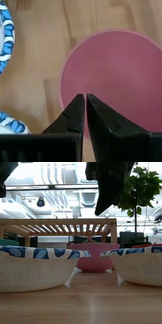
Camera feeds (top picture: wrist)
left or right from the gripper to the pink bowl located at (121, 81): right
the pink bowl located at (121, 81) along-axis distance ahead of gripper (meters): 0.14
